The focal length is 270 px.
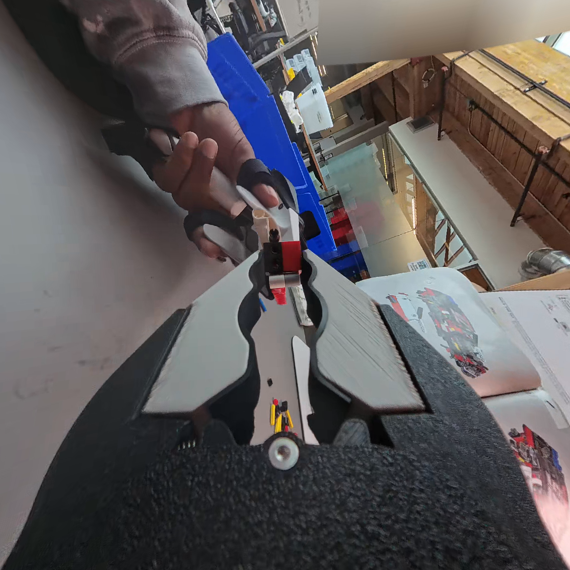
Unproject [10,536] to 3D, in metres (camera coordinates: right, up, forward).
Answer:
(-0.107, -0.098, 0.107)

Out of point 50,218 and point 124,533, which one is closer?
point 124,533

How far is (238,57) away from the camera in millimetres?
401

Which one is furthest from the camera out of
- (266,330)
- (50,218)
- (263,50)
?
(263,50)

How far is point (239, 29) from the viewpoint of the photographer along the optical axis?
3.255m

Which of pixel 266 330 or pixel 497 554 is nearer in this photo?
pixel 497 554

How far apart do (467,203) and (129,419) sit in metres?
5.404

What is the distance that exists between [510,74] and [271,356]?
524.8 cm

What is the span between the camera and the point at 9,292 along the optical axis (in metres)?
0.131

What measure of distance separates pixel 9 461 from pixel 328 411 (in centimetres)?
13.7

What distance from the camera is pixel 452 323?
0.428 m

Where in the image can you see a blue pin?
(262, 305)

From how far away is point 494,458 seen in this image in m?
0.055

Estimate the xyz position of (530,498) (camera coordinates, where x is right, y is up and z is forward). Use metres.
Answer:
(0.045, -0.039, 0.050)

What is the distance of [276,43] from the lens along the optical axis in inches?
181.70

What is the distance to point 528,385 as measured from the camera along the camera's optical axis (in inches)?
15.31

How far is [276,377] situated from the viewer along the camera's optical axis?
37.7 cm

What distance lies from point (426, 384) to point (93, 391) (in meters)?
0.169
